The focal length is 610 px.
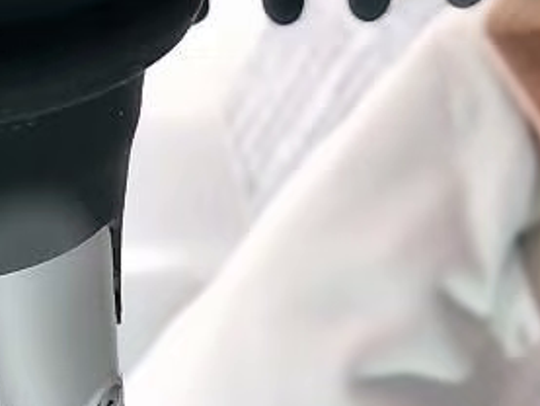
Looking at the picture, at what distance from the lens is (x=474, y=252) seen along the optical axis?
43.9 cm

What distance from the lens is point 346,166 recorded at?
0.49 m

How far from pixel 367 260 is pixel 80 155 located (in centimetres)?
39.5

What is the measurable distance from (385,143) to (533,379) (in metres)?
0.20

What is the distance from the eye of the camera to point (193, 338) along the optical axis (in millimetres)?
525

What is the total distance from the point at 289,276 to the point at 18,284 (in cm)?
40.5

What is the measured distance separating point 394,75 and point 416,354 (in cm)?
24.3

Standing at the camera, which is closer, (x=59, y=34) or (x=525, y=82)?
(x=59, y=34)

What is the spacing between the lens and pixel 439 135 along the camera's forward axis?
1.560ft

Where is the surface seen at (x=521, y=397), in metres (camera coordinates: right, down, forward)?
(0.171, 0.130, 0.419)

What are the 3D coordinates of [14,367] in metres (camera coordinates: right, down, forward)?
(-0.029, 0.019, 0.073)

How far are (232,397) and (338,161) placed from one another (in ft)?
0.66

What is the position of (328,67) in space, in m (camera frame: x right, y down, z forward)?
(0.108, -0.244, 1.072)

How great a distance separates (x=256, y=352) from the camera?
457 mm

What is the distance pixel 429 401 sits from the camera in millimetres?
408

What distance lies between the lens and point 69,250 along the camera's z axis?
0.228ft

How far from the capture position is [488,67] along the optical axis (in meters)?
0.49

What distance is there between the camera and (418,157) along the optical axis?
1.549ft

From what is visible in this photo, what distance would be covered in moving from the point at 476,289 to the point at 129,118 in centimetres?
40.7
